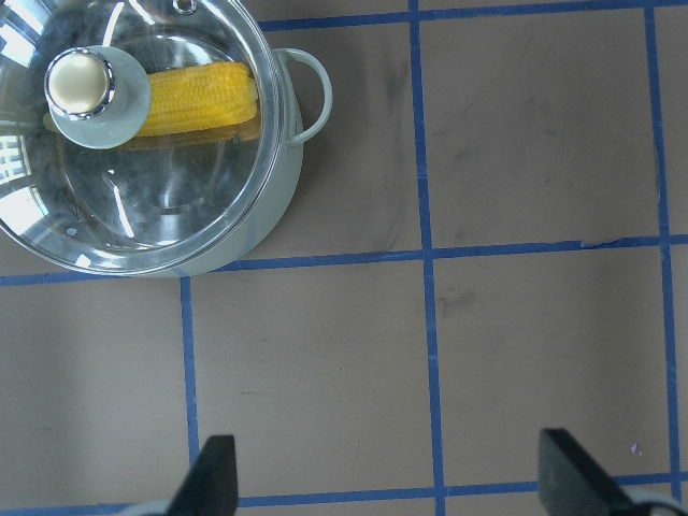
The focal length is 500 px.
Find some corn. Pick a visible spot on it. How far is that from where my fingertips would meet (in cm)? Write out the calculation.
Where the fingertips would meet: pixel (384, 441), depth ~ 16.0 cm
Corn: pixel (201, 97), depth ~ 39.9 cm
Forward = object depth - fingertip depth = 39.9 - 16.0 = 23.9 cm
Right of the fingertips ~ -13.1 cm
Down from the fingertips ~ -18.7 cm
Distance = sqrt(forward**2 + right**2 + down**2) = sqrt(23.9**2 + (-13.1)**2 + (-18.7)**2) = 33.1 cm
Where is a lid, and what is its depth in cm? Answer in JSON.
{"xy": [137, 206], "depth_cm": 44.4}
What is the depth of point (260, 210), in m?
0.397
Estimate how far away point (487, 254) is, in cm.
49.4
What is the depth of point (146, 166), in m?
0.451
